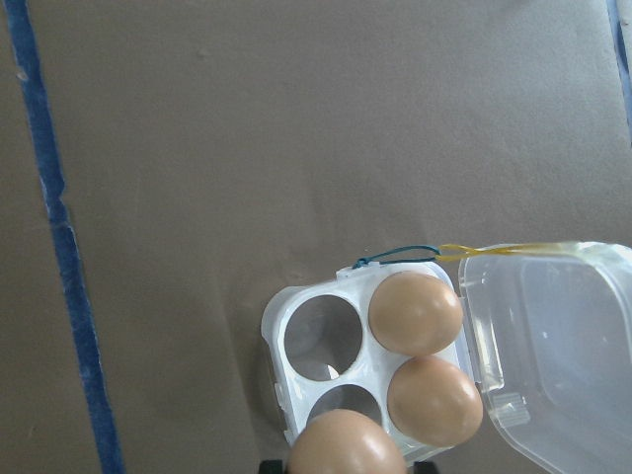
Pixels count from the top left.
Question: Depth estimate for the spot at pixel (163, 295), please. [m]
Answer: Roughly 0.232 metres from the viewpoint.

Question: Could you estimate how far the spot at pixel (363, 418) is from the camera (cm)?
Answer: Estimated at 16.2 centimetres.

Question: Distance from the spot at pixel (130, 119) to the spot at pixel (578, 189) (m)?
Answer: Roughly 0.303 metres in a straight line.

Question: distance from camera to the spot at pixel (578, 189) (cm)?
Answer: Approximately 33.4 centimetres.

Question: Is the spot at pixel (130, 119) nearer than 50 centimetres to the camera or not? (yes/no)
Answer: yes

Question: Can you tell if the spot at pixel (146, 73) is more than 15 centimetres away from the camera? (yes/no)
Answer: yes

